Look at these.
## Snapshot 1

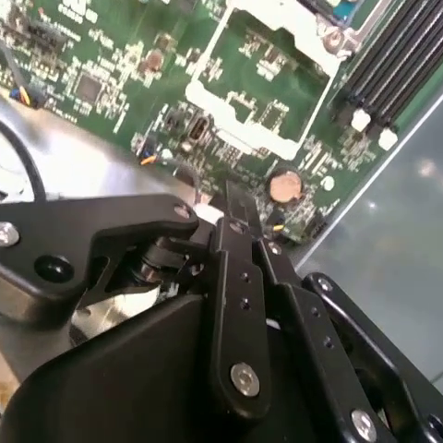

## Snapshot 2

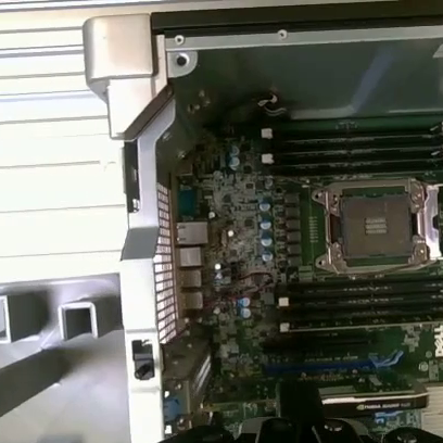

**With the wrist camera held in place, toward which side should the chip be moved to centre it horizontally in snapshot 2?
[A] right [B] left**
[B]

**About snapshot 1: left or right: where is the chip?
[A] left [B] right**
[A]

